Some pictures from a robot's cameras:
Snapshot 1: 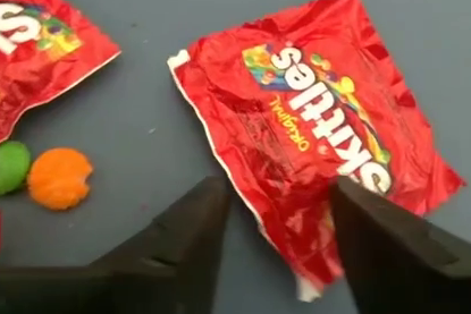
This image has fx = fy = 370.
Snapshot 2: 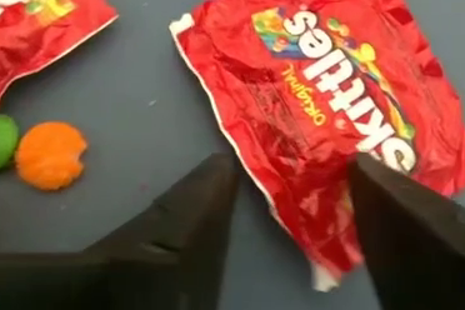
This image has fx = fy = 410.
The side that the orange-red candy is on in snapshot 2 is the left.
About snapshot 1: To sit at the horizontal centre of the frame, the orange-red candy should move right.
